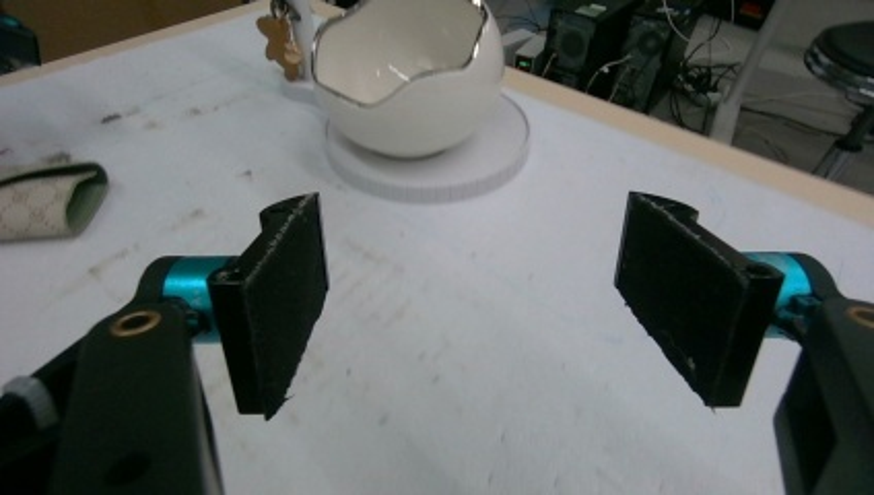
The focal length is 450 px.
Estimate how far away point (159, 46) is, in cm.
50.8
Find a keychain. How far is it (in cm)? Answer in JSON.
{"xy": [275, 25], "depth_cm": 38.2}
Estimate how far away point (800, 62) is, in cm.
178.9
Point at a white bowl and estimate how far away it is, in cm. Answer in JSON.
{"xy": [409, 56], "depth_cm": 36.0}
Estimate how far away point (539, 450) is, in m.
0.20
